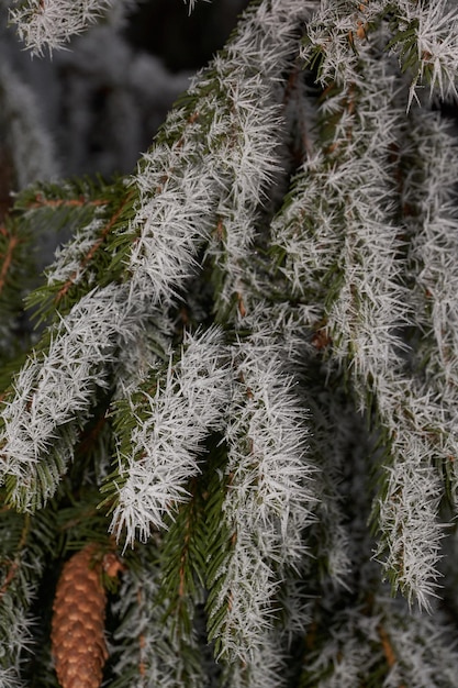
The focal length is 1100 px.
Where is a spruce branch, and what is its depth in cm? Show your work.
Location: (166, 435)
Edges: (122, 536), (212, 330)
Size in the image = sqrt((212 - 122)^2 + (536 - 330)^2) = 225 px
Real size ≈ 13.0 cm
Distance = focal length * real size / size in the image = 1100 * 13.0 / 225 = 63.6 cm
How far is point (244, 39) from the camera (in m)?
0.724
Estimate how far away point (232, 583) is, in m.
0.653
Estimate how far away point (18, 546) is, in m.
0.752
